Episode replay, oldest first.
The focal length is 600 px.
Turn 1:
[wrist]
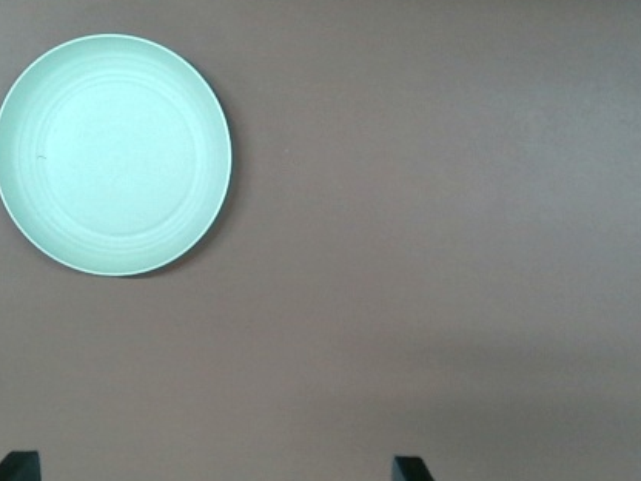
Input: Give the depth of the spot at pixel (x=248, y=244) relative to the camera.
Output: Roughly 59.1cm
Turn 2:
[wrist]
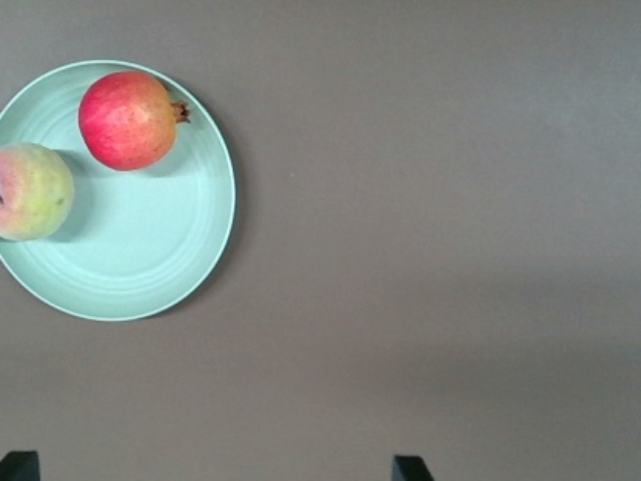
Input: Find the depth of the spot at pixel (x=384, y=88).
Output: Roughly 53.0cm
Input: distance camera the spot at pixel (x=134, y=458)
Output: Roughly 55.9cm
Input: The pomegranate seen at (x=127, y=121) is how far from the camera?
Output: Roughly 45.0cm
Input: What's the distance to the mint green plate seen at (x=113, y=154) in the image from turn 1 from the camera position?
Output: Roughly 56.8cm
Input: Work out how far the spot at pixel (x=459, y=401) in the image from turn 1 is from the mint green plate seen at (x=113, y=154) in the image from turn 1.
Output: Roughly 42.8cm
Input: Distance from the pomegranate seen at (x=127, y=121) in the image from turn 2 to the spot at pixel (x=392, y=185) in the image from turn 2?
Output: Roughly 23.5cm
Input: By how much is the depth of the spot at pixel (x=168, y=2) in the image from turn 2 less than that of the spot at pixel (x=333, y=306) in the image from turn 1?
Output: 9.2cm
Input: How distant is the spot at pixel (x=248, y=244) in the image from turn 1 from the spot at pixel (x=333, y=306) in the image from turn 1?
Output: Roughly 10.5cm
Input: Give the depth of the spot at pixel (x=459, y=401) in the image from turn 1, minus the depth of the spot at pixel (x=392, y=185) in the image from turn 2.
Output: 8.3cm
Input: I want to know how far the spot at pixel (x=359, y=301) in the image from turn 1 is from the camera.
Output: Roughly 60.6cm
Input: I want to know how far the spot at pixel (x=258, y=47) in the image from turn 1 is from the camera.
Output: Roughly 57.7cm
